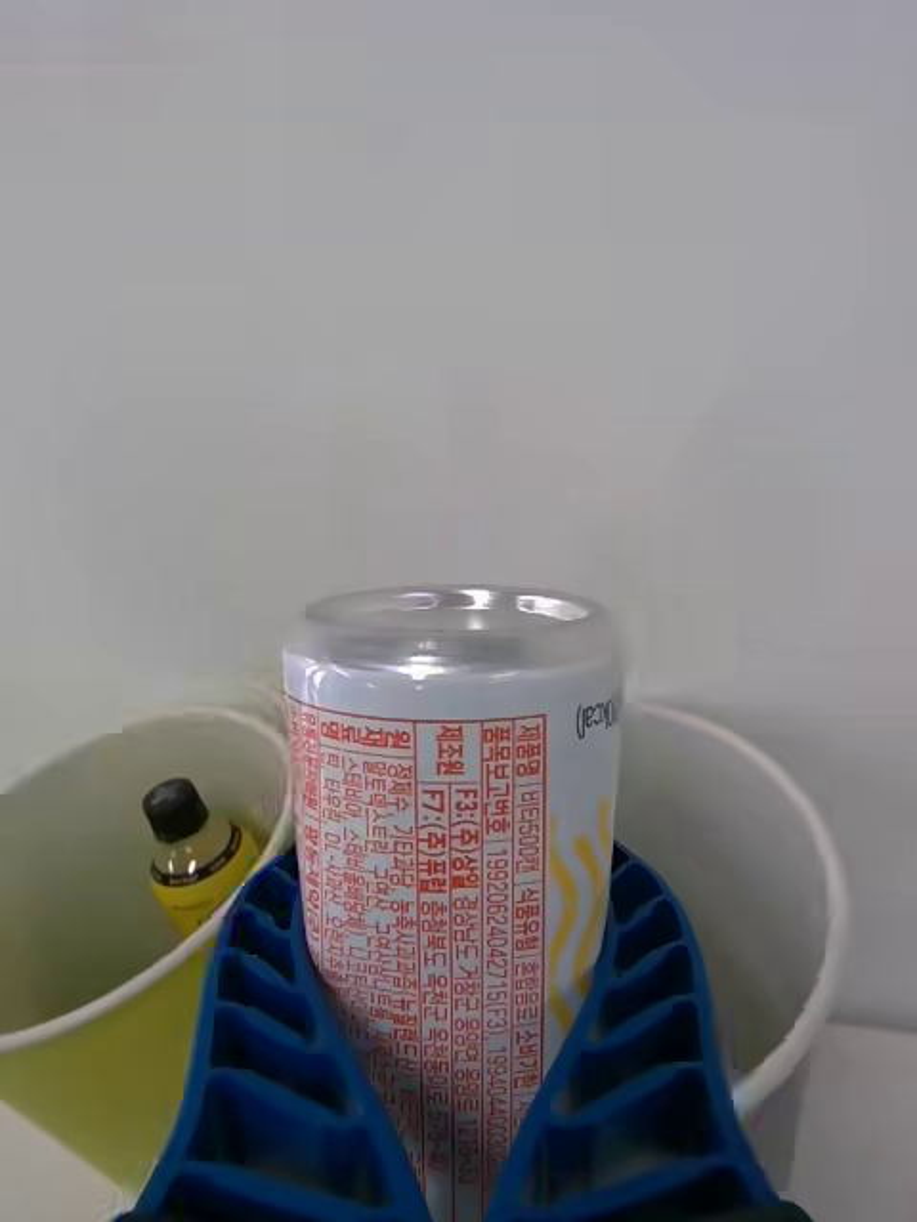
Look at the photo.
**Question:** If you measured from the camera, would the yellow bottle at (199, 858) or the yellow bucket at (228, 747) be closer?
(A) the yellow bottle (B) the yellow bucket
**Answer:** (A) the yellow bottle

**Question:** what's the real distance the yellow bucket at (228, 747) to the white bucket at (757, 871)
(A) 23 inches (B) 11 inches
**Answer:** (B) 11 inches

